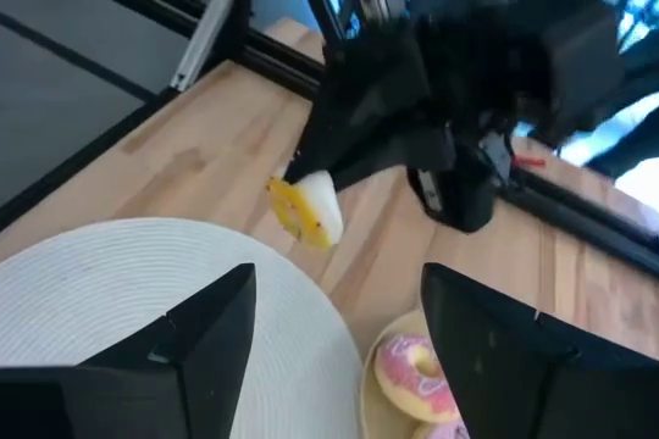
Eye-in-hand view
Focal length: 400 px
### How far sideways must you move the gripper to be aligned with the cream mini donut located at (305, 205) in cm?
left by 1.3

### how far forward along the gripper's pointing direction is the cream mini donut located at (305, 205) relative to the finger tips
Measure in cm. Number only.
7.6

